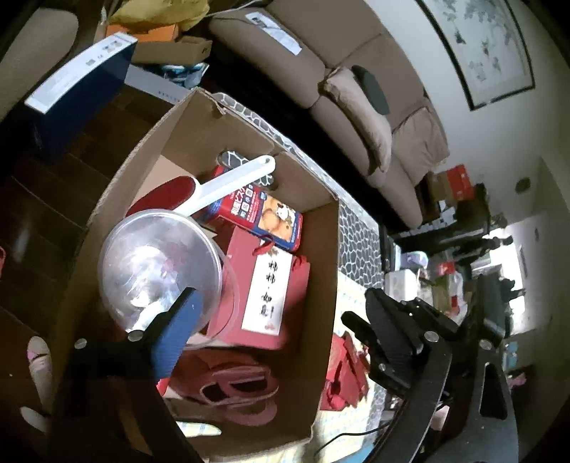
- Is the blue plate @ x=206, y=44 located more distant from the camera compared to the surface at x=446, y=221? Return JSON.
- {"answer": null}
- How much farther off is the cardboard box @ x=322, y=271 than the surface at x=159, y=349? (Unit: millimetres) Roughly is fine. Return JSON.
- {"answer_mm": 217}
